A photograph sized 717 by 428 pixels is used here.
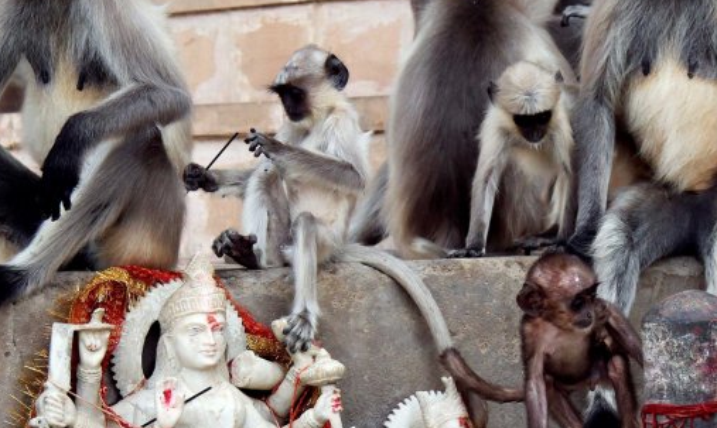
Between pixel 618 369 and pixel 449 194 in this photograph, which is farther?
pixel 449 194

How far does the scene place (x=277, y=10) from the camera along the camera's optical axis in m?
6.75

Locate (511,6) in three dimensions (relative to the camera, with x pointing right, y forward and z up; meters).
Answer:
(0.43, 5.49, 0.59)

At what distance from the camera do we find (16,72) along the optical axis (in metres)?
4.65

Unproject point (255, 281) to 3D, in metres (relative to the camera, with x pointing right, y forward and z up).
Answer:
(-0.24, 4.53, -0.16)

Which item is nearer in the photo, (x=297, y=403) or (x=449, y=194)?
(x=297, y=403)

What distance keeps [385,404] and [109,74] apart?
39.5 inches

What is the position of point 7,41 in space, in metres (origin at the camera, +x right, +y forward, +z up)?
(-0.83, 4.59, 0.41)

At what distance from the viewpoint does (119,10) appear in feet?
14.9

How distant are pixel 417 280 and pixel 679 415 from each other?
1.00m

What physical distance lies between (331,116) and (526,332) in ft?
3.26

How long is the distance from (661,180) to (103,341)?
1440 millimetres

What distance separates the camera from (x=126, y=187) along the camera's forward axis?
171 inches

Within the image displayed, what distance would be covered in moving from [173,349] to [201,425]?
0.17 meters

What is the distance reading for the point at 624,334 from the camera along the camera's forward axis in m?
3.98

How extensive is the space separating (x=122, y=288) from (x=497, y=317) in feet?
2.93

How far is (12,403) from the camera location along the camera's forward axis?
417cm

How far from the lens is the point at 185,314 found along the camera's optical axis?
409 cm

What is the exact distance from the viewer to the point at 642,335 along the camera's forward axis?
3713 mm

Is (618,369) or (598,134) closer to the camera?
(618,369)

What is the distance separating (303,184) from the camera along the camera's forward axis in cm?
461
